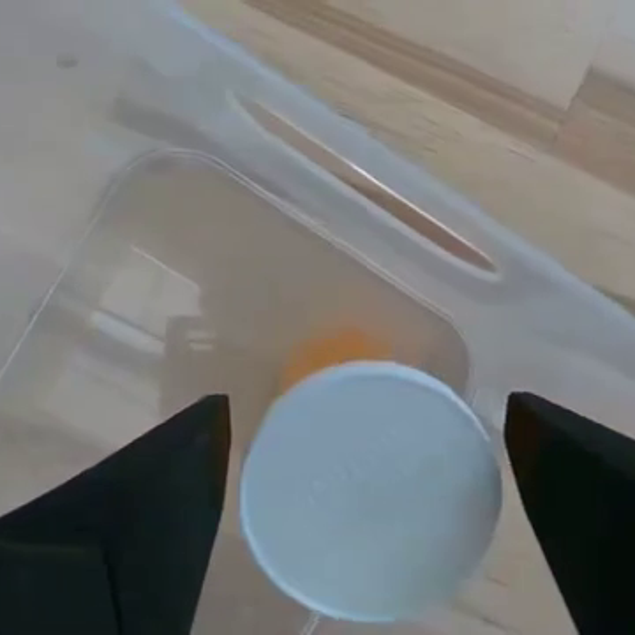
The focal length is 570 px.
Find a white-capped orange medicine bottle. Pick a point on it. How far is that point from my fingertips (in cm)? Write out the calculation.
Where the fingertips would meet: at (379, 412), depth ≈ 10.9 cm
White-capped orange medicine bottle: at (362, 485), depth ≈ 9.8 cm
Ahead = object depth - fingertip depth = 9.8 - 10.9 = -1.1 cm
Right of the fingertips ≈ -0.4 cm
Down from the fingertips ≈ 1.1 cm
Straight-line distance = √(ahead² + right² + down²) = √((-1.1)² + (-0.4)² + 1.1²) = 1.6 cm
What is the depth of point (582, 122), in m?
0.163
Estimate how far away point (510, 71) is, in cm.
16.1
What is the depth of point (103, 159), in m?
0.162
